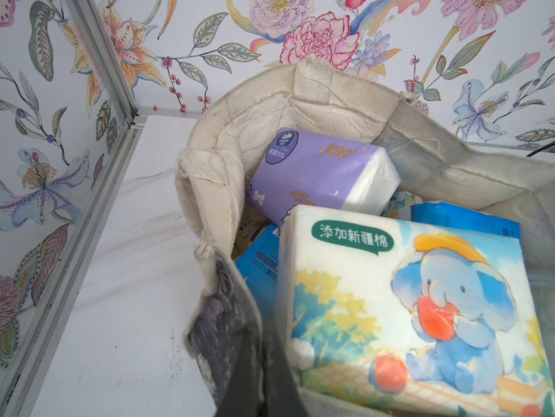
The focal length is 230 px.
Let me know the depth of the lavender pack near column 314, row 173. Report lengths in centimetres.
About 18.7 centimetres.
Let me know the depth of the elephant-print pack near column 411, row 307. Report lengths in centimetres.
About 11.6 centimetres.
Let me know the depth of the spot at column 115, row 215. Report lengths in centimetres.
About 40.8 centimetres.
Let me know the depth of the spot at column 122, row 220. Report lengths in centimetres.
About 40.5 centimetres.
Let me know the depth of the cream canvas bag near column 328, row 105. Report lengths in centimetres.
About 21.8 centimetres.
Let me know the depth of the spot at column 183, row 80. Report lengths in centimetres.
About 52.3 centimetres.
